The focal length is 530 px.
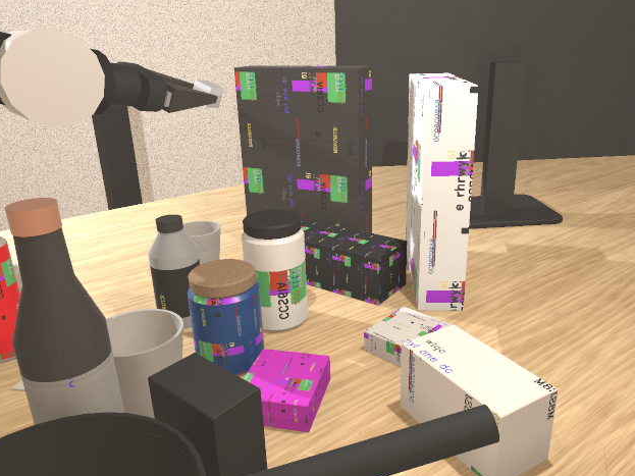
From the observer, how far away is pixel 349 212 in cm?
79.3

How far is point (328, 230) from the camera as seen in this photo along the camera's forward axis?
0.77 m

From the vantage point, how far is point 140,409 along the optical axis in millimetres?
480

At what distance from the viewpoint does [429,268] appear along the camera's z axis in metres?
0.65

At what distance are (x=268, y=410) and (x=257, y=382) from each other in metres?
0.03

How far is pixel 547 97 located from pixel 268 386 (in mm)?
760

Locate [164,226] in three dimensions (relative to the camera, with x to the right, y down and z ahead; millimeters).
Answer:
(-176, -13, 625)

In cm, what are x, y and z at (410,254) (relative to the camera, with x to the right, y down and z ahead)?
(13.6, 2.4, 77.7)

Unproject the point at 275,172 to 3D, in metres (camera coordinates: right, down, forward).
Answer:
(-0.064, -0.101, 0.828)

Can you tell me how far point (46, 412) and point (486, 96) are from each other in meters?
0.84

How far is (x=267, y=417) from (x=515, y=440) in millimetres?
211

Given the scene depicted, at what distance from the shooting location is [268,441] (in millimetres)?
468

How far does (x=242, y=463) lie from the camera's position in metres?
0.40

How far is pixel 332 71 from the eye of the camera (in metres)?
0.73

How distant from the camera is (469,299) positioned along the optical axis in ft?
2.29

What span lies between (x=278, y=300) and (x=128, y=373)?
0.20 m

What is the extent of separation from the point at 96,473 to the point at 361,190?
513 millimetres

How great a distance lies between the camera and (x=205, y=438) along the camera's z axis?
0.38m
